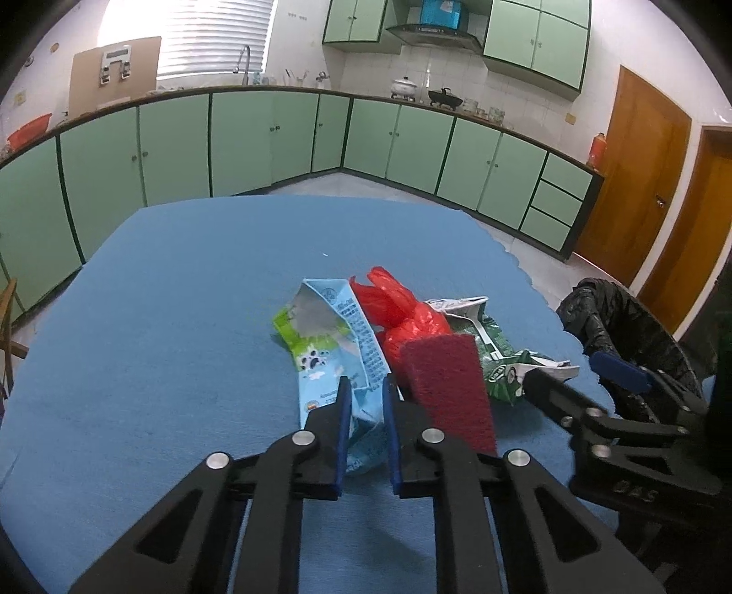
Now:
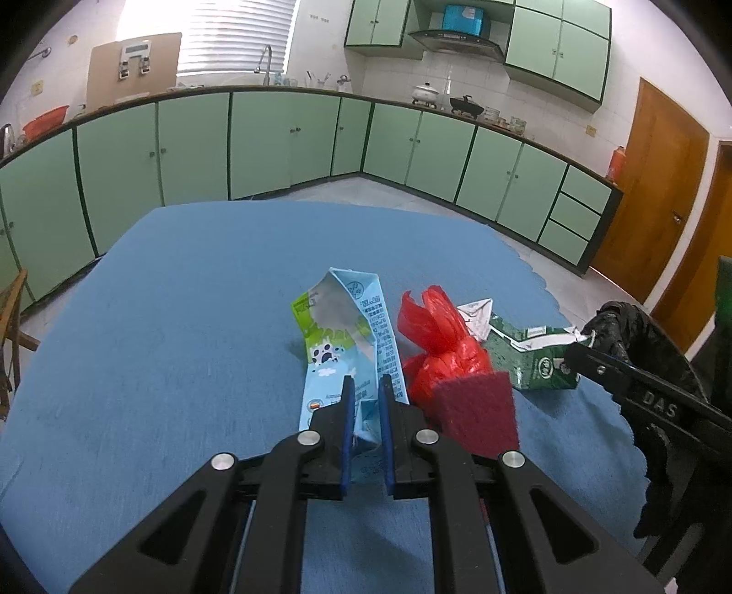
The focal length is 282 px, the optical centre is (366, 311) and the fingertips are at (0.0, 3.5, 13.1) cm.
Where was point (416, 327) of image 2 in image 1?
[370, 306]
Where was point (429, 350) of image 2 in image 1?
[389, 323]
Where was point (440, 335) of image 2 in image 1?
[396, 307]
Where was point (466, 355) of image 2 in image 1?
[424, 318]
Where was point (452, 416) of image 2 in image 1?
[417, 375]
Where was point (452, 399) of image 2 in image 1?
[416, 359]
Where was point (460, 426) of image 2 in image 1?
[425, 384]
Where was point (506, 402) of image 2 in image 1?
[472, 363]
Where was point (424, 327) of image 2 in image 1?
[379, 304]
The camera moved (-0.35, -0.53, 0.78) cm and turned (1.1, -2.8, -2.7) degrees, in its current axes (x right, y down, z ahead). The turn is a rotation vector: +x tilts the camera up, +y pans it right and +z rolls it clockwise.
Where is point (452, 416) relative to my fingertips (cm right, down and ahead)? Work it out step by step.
Match in image 1: (417, 375)
Lens distortion: too large to triangulate
Depth by eye ≈ 12.9 cm
Right of the camera ≈ 4.3 cm
Down from the camera ≈ 5.3 cm
Offset = (right, down, depth) − fingertips = (4.3, 5.3, 12.9) − (0.0, 3.5, 13.1) = (4.3, 1.8, -0.2) cm
Between the fingers? maybe
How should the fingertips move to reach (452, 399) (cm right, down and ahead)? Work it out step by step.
Match in image 1: (416, 359)
Lens distortion: too large to triangulate
Depth by eye ≈ 13.2 cm
Right of the camera ≈ 4.3 cm
Down from the camera ≈ 4.4 cm
Offset = (right, down, depth) − fingertips = (4.3, 4.4, 13.2) − (0.0, 3.5, 13.1) = (4.3, 0.9, 0.1) cm
Between the fingers? maybe
